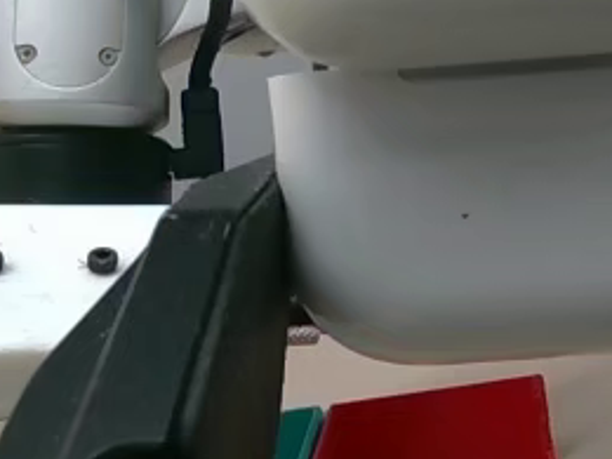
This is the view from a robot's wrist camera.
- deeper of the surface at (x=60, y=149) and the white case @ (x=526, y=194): surface at (x=60, y=149)
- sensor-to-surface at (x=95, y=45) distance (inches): 9.8
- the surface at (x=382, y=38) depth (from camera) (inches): 3.0
